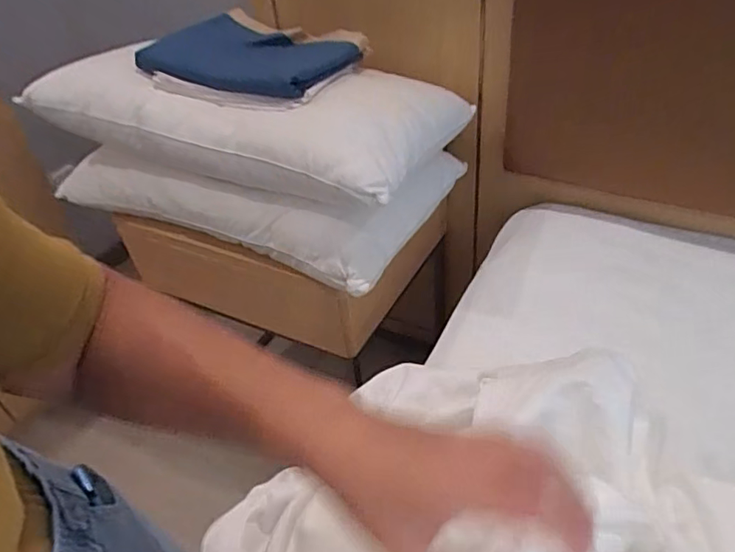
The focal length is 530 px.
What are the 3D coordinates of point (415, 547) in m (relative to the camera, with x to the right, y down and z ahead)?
(0.024, 0.134, 0.266)

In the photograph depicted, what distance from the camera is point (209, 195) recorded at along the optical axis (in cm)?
94.0

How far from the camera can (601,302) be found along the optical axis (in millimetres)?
881

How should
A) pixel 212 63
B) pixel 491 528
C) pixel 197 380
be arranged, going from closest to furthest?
1. pixel 491 528
2. pixel 197 380
3. pixel 212 63

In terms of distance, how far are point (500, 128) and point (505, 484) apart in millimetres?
1015

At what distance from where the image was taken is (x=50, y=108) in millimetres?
939

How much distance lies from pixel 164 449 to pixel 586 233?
1105 millimetres

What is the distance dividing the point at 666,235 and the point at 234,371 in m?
0.94

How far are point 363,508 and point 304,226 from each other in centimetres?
62.5

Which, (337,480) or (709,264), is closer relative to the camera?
(337,480)

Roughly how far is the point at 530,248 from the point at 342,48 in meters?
0.49

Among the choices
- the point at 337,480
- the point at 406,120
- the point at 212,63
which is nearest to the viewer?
the point at 337,480

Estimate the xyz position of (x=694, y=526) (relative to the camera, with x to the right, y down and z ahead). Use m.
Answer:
(0.271, 0.208, 0.424)

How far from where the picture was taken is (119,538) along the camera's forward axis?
0.41m

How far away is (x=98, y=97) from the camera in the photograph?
3.037 ft

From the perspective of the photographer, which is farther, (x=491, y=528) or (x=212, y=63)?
(x=212, y=63)

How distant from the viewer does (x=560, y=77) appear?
1053mm

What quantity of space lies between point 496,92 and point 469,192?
233mm

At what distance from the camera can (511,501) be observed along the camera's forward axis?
0.25 meters

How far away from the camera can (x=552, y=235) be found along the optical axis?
0.98m

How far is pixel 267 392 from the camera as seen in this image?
12.10 inches

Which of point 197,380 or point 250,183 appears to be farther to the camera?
point 250,183

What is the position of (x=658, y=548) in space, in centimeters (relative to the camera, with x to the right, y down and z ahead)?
(23.2, 21.7, 41.0)
